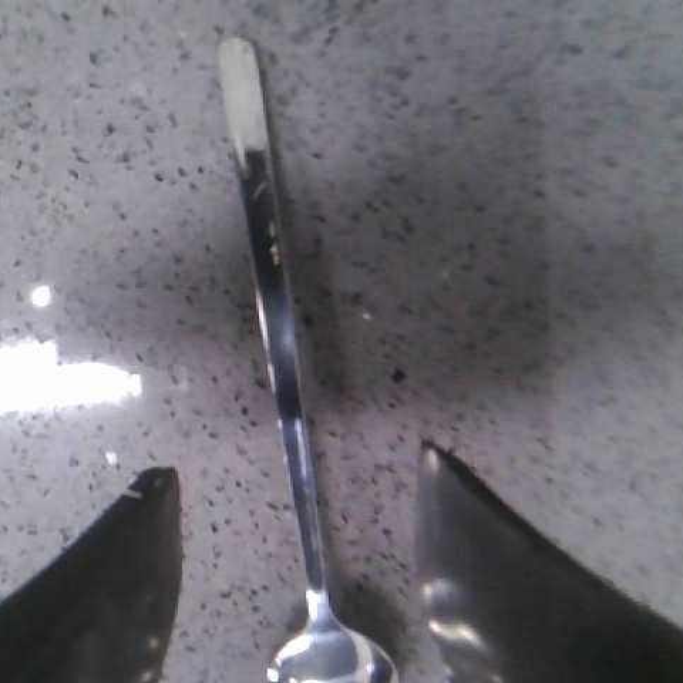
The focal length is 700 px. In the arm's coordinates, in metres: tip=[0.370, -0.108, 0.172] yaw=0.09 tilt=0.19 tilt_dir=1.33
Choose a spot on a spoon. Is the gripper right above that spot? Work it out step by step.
Spoon: at (327, 653)
Going straight down, the gripper lands at: (289, 410)
Gap right in the picture ≈ 0.010 m
Gap up in the picture ≈ -0.070 m
Picture right, in the arm's axes = (cos(yaw), sin(yaw)) = (cos(0.09), sin(0.09)) = (0.996, 0.090)
Picture up, in the arm's axes = (-sin(yaw), cos(yaw)) = (-0.090, 0.996)
Move = gap right * picture right + gap up * picture up = 0.010 * (0.996, 0.090) + (-0.070) * (-0.090, 0.996) = (0.016, -0.069) m
New position = tip + move = (0.370, -0.108) + (0.016, -0.069) = (0.386, -0.177) m
Distance to move = sqrt(0.016^2 + (-0.069)^2) = 0.071 m
Lined up (within 0.02 m)? 0.071 >= 0.02, so no
